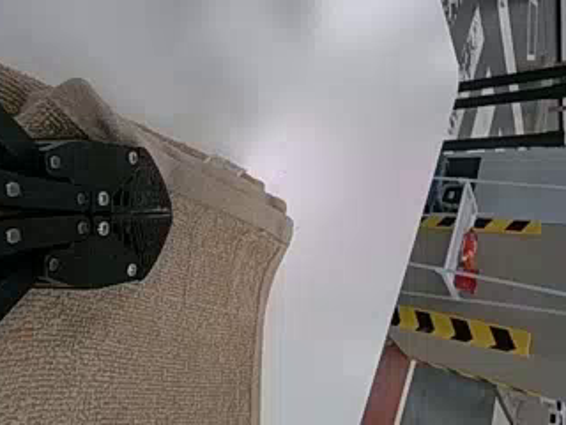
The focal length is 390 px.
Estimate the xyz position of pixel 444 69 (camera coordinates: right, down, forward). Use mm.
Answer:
(260, -229, 603)

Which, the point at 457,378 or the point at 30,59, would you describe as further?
the point at 457,378

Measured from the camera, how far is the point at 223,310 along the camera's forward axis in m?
0.252

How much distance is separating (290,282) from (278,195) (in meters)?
0.075

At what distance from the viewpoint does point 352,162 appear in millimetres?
396

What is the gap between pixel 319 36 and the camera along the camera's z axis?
34.5 cm

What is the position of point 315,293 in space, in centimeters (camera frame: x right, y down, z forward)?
(3.0, 7.4, 35.2)

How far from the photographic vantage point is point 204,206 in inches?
9.25

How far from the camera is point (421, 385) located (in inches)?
120.02

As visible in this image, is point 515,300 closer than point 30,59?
No

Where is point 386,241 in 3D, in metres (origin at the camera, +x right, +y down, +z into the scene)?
(0.125, 0.035, 0.458)

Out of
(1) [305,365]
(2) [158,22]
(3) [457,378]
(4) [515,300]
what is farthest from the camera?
(3) [457,378]

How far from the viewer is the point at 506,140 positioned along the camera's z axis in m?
1.765

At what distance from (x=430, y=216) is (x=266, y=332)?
2250 mm

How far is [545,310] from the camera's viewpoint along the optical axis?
1.621 m

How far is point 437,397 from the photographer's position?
337.4cm

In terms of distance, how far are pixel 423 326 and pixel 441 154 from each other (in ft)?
3.626

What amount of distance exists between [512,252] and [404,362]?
116.2cm

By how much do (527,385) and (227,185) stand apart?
249.6 cm

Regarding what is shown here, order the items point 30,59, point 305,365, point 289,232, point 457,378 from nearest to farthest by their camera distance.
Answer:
point 30,59, point 289,232, point 305,365, point 457,378

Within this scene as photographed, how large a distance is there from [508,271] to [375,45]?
1.897m

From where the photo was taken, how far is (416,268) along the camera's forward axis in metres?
2.141

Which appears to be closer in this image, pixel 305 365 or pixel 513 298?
pixel 305 365
